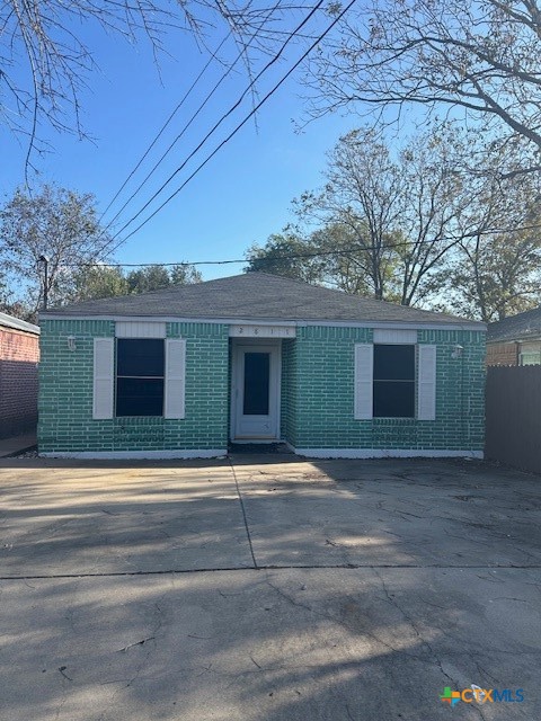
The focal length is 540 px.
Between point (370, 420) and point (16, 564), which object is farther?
point (370, 420)

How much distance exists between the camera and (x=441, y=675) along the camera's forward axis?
3.10 metres

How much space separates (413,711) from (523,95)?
36.5 feet

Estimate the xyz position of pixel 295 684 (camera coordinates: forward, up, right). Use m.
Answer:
(3.00, -1.81, 0.14)

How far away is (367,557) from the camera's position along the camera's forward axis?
500 centimetres

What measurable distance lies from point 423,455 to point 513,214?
7188mm

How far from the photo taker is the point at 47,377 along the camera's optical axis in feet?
34.2

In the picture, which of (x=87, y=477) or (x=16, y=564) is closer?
(x=16, y=564)

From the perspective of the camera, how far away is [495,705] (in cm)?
285

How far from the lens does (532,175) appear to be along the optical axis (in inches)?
448

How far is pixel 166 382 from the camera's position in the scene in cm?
1070

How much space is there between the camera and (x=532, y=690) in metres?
2.99

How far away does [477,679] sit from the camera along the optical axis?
3.06m

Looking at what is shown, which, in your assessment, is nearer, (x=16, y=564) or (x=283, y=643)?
(x=283, y=643)

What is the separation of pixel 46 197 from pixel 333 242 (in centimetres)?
1488

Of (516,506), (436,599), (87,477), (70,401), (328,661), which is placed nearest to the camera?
(328,661)

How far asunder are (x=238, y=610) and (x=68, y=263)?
27180 millimetres

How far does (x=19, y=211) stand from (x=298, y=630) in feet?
90.7

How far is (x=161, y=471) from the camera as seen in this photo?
930 cm

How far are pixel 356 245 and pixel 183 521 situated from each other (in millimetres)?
24412

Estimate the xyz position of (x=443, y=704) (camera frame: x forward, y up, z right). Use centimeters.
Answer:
(285, -182, 92)

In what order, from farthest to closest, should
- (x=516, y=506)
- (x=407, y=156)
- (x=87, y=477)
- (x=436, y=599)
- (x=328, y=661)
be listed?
1. (x=407, y=156)
2. (x=87, y=477)
3. (x=516, y=506)
4. (x=436, y=599)
5. (x=328, y=661)

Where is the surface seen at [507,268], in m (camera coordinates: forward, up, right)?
(25.97, 4.44, 11.46)
